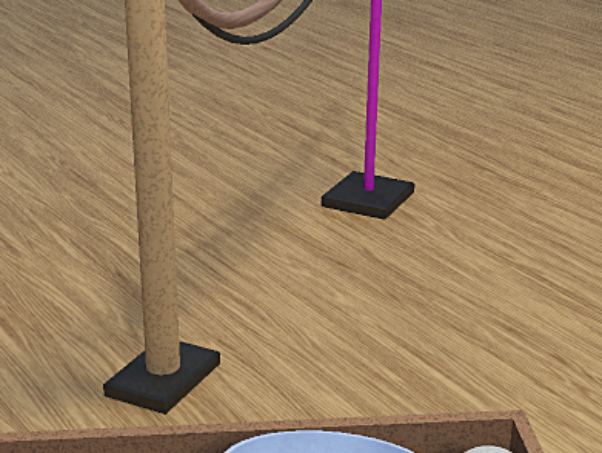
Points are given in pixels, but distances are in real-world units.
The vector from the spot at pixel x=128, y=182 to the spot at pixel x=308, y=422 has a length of 64 cm.
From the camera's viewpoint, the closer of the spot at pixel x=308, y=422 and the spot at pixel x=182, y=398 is the spot at pixel x=308, y=422.
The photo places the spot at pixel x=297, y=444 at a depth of 72 cm.
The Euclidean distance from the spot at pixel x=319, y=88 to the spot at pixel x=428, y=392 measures 82 cm.
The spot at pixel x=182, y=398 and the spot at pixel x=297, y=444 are 22 cm apart.
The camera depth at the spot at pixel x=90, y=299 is 108 cm.
